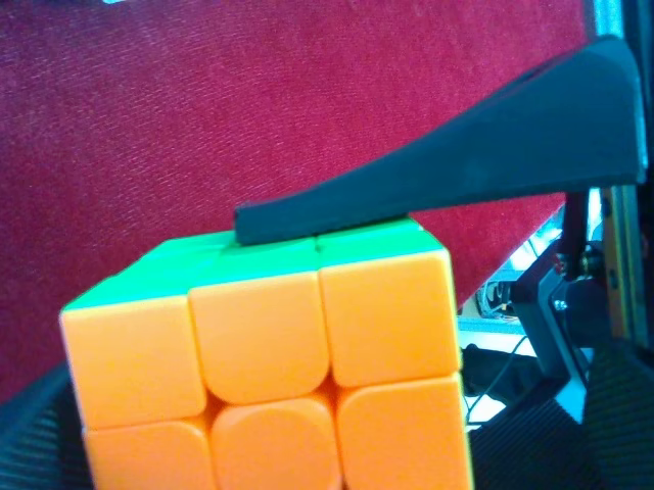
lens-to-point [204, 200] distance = 374 mm
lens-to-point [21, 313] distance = 305 mm
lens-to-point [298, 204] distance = 112 mm
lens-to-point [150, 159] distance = 353 mm
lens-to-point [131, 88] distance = 348 mm
